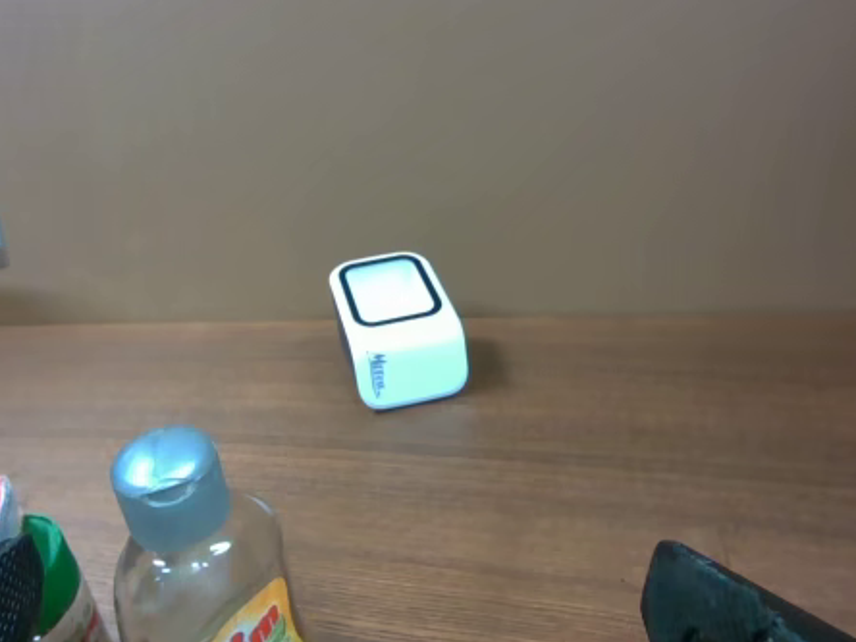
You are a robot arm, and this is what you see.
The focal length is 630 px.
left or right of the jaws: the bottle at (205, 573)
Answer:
left
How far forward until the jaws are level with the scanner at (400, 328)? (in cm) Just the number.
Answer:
37.6
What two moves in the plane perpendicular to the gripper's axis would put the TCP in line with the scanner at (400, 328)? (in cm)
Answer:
right 4.2 / down 12.2
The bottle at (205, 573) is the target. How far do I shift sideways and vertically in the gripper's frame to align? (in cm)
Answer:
left 4.1 / down 6.8
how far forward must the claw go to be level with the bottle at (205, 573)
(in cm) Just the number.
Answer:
6.7
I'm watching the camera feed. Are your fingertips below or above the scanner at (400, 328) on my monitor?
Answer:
below
